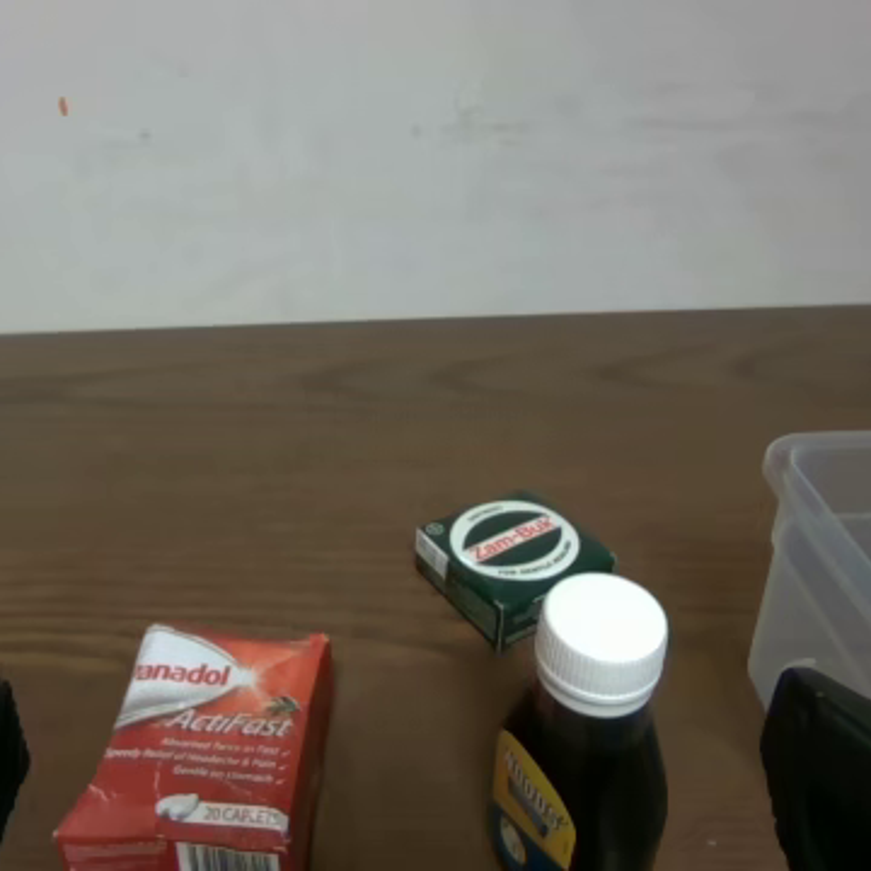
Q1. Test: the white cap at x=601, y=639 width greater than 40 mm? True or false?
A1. false

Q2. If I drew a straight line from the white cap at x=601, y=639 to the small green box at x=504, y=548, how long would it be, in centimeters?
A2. The distance is about 16.2 cm.

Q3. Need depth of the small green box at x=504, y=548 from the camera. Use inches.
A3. The camera is 13.5 in from the small green box at x=504, y=548.

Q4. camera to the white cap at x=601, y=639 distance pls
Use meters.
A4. Estimated at 0.181 m.

